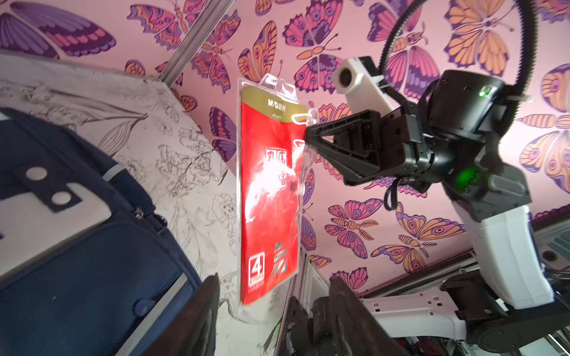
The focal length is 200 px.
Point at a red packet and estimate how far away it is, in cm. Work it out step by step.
Location: (268, 200)
Edges: (269, 291), (275, 80)
Apparent size = √((275 − 269)² + (291 − 80)²) = 211 px
Real size ≈ 17.6 cm
Distance = focal length × real size ÷ apparent size = 200 × 17.6 ÷ 211 = 16.7 cm
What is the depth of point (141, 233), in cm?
24.1
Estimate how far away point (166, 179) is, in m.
0.45
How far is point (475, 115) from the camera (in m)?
0.21
